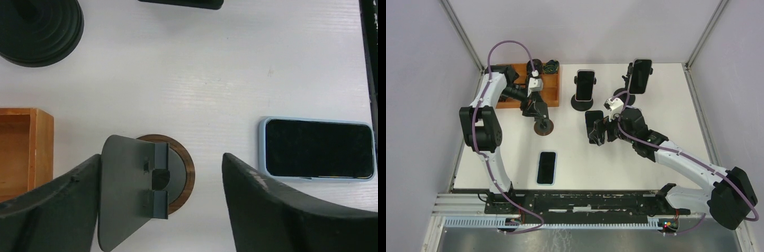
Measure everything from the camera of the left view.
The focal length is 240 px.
Does the width of the light blue case near x=317, y=149 exceed 4 centimetres? Reply YES or NO.
YES.
Give me the depth of the light blue case near x=317, y=149. I need it in cm. Roughly is fine. Number only.
30
